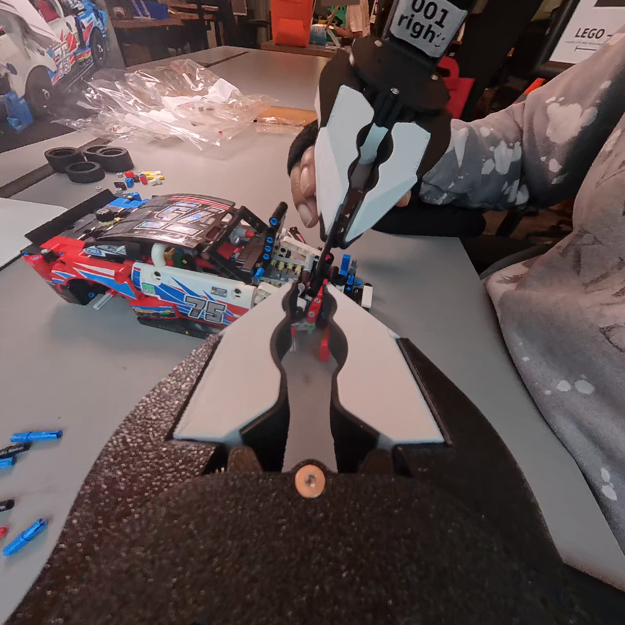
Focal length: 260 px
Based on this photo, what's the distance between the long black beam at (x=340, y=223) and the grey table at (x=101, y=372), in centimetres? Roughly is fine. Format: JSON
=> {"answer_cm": 20}
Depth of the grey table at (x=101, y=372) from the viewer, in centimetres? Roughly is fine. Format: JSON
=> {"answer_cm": 19}
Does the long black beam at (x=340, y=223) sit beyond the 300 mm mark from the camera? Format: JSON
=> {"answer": false}
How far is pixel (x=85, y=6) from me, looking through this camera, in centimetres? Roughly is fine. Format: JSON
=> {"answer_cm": 46}
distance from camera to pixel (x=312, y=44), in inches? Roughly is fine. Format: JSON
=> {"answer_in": 93}
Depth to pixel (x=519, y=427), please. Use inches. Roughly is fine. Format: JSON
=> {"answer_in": 7}
